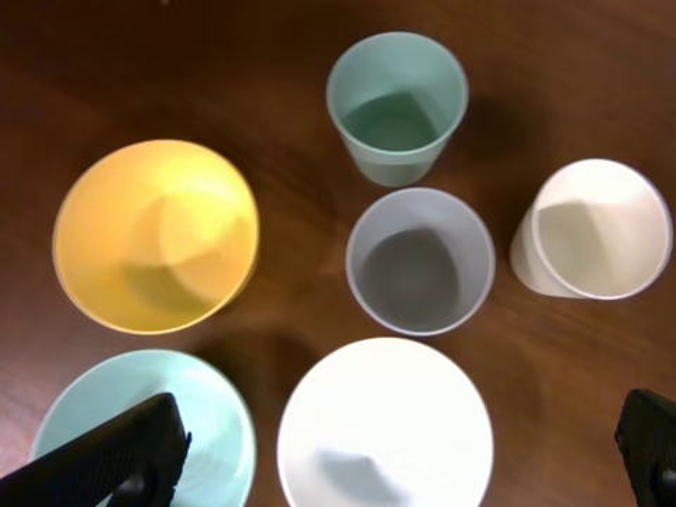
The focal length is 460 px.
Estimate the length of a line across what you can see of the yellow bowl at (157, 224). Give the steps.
Real size ≈ 11.8 cm
Edge pixels: (156, 141), (156, 333)
Apparent size = 333 - 141 = 192 px
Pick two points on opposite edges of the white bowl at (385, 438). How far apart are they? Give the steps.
Real size ≈ 11.7 cm
Edge pixels: (282, 422), (489, 422)
Apparent size = 489 - 282 = 207 px
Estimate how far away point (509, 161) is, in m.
0.341
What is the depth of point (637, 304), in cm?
32.2
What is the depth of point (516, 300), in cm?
32.0
